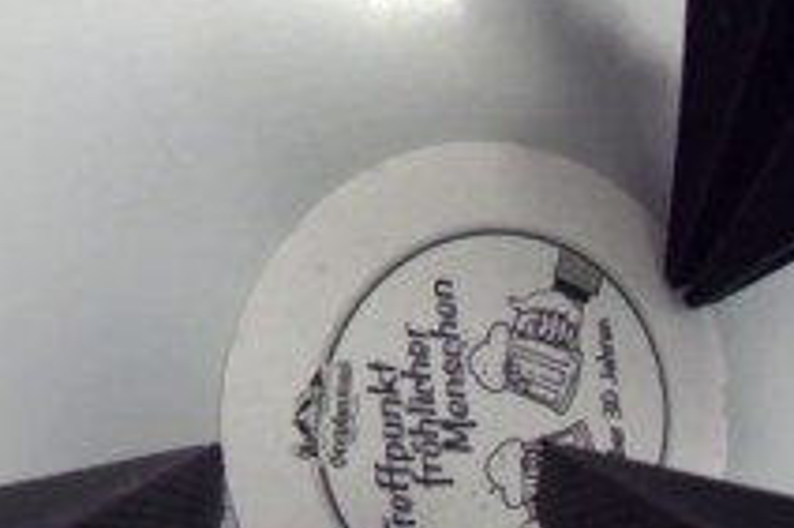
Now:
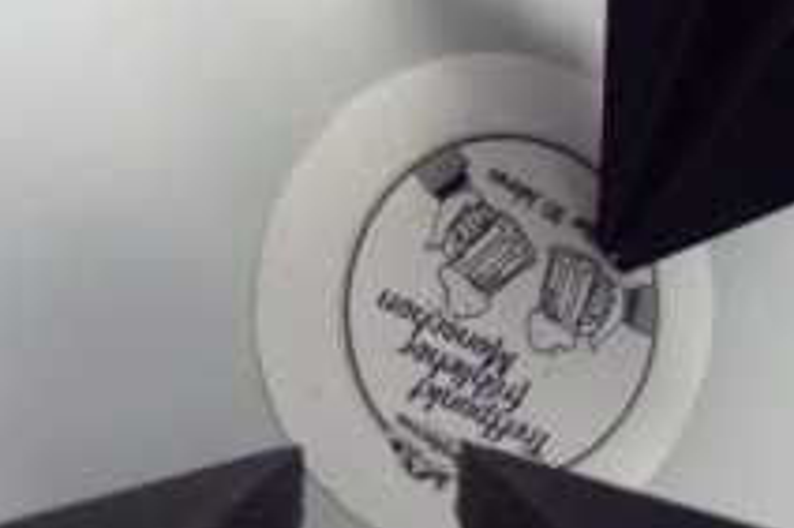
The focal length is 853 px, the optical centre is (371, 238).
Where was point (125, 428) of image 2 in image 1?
out of view
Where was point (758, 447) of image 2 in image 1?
out of view
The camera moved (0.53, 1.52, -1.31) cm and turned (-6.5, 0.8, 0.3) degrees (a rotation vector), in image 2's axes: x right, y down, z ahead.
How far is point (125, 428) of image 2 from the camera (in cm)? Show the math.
In image 1: out of view, so can't triangulate
Depth by eye ≈ 14.7 cm
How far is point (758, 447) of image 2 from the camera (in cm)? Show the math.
In image 1: out of view, so can't triangulate
Depth by eye ≈ 18.7 cm
